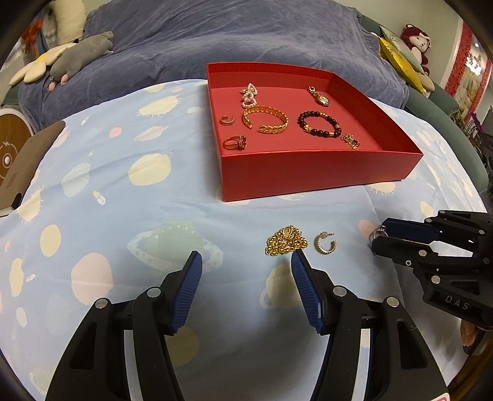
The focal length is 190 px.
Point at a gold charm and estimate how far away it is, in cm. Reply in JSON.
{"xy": [288, 240], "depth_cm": 14.0}
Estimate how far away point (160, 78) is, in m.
0.566
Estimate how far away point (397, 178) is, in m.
0.187
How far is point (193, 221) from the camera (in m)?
0.143
